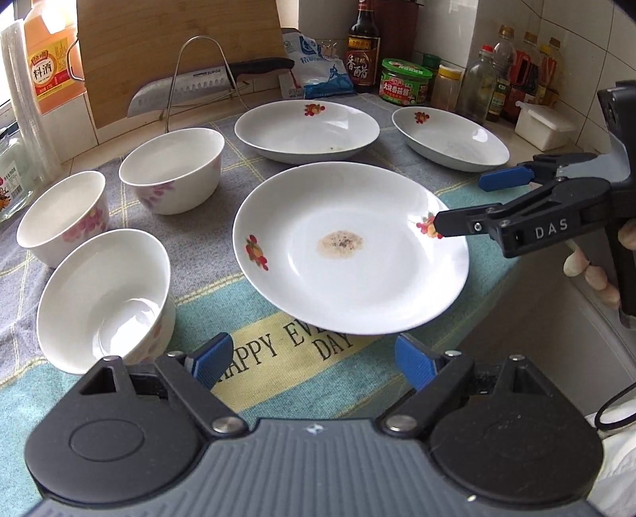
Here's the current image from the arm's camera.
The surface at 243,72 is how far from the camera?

16.1 inches

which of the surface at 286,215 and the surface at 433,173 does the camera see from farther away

The surface at 433,173

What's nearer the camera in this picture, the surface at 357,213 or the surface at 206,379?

The surface at 206,379

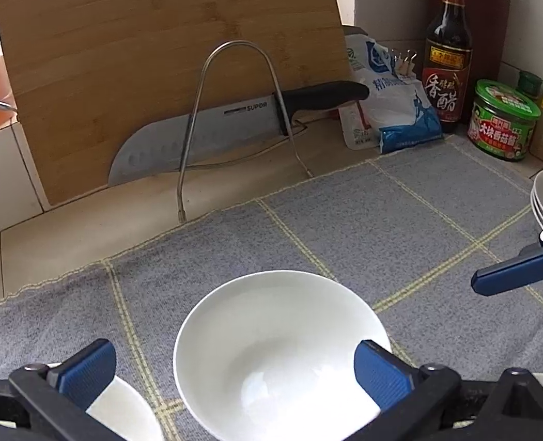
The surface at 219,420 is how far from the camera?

6.9 inches

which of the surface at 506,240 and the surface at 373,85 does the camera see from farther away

The surface at 373,85

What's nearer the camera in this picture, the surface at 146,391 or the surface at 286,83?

The surface at 146,391

